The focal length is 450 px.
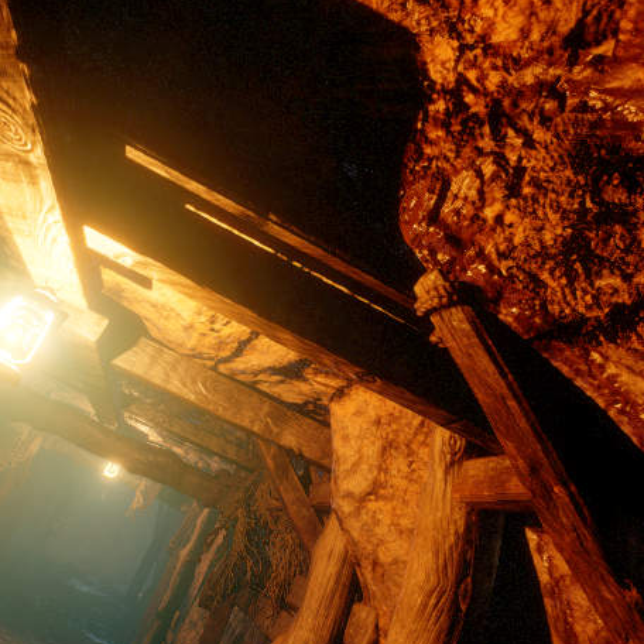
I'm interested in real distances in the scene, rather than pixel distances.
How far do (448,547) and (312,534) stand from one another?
1.95m

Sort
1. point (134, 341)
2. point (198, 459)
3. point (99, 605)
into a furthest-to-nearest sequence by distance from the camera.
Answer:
1. point (99, 605)
2. point (198, 459)
3. point (134, 341)

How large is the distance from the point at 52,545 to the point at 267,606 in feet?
67.3

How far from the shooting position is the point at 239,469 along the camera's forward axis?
5.27 m

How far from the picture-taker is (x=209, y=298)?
1.71m

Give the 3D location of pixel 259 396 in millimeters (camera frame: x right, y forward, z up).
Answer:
(-483, 3322, -562)

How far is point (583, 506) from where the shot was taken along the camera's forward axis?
1302 mm

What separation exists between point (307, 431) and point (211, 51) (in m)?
2.56

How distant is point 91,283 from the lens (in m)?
1.98

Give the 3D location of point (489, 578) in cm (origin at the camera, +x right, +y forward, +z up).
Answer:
(66, 185, -104)

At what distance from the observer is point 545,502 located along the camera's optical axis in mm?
1383

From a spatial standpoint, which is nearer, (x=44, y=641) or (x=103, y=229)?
(x=103, y=229)

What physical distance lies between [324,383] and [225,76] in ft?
6.14

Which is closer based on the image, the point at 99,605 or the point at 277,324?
the point at 277,324

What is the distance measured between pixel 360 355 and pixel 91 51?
4.82 feet

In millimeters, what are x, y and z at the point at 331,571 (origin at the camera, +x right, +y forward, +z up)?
(46, 2678, -1516)

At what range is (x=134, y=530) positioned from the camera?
2152 centimetres

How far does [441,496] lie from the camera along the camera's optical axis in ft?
6.64

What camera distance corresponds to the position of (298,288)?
1.79 meters

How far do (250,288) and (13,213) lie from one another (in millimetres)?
893

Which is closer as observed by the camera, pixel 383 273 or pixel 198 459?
pixel 383 273

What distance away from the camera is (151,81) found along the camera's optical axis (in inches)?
62.8

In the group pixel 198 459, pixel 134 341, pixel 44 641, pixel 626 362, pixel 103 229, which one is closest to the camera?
pixel 626 362
